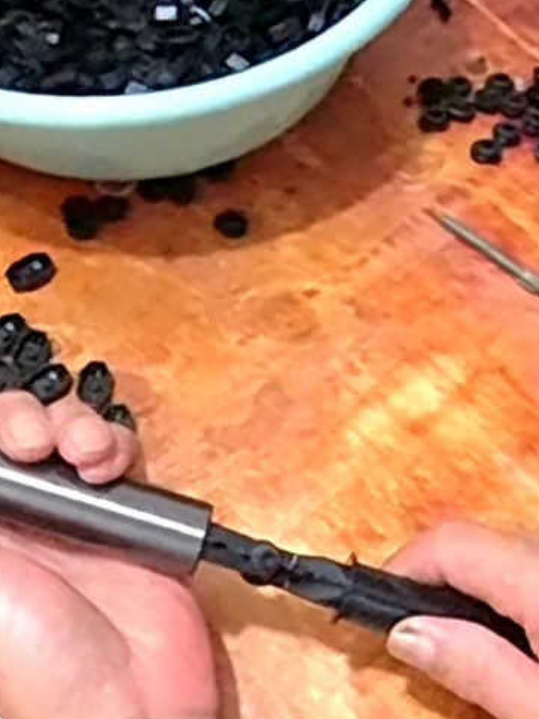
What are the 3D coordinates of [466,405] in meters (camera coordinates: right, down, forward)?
(0.083, 0.020, 0.447)

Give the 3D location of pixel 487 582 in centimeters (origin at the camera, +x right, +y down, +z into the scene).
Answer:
(6.8, 7.0, 32.8)

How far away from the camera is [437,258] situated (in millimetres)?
487

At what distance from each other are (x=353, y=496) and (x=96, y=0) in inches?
11.90

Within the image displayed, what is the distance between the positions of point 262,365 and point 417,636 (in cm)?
15.5

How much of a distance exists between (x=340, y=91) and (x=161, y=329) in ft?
0.55

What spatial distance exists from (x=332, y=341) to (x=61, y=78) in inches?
7.23

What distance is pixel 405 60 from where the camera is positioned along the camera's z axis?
552mm

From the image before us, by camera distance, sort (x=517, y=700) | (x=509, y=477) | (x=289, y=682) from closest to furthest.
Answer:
(x=517, y=700) → (x=289, y=682) → (x=509, y=477)

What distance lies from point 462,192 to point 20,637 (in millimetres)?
305

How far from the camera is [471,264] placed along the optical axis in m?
0.48

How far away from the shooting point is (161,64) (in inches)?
20.03

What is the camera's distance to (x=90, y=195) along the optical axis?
500mm

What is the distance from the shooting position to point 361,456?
0.43m

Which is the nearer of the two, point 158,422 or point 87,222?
point 158,422

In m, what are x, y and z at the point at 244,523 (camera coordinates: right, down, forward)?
(-0.010, 0.067, 0.422)

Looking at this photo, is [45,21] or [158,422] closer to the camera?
[158,422]

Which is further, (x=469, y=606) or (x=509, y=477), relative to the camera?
(x=509, y=477)

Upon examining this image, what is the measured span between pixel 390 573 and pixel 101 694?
0.341 ft

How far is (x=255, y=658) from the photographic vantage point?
38.9 cm

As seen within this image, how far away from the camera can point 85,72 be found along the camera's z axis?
19.81 inches

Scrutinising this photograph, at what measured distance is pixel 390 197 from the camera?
506mm

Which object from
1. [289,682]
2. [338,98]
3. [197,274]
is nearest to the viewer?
[289,682]
